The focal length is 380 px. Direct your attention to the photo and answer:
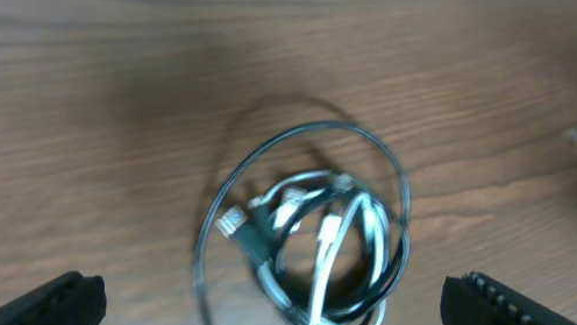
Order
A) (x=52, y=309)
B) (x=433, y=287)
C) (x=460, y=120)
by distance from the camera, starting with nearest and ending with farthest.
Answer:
(x=52, y=309) < (x=433, y=287) < (x=460, y=120)

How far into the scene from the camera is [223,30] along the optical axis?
28.1 cm

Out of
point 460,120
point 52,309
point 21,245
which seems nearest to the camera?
point 52,309

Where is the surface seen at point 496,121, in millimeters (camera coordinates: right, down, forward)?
(174, -34, 321)

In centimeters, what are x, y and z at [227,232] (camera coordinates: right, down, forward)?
(-4.1, 4.6, 25.1)

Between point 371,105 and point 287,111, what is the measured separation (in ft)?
0.22

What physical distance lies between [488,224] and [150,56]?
28.4 cm

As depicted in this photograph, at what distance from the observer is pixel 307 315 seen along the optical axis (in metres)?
0.23

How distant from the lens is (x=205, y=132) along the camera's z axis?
0.859 feet

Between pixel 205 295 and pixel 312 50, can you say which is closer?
pixel 205 295

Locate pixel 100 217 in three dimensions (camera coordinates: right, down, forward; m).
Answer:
(-0.119, 0.035, 0.235)

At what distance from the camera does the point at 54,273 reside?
0.729 ft

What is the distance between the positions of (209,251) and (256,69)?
13.4 centimetres

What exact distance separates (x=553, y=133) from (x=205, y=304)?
32.0 cm

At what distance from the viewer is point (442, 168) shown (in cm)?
30.0

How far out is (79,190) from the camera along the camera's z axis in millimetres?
235

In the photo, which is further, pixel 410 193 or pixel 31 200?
pixel 410 193

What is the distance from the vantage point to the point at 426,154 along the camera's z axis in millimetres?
299

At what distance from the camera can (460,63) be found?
325mm

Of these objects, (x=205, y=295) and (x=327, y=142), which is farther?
(x=327, y=142)

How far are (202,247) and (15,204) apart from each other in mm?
117

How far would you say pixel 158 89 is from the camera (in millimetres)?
261

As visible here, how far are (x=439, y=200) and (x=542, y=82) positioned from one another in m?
0.16
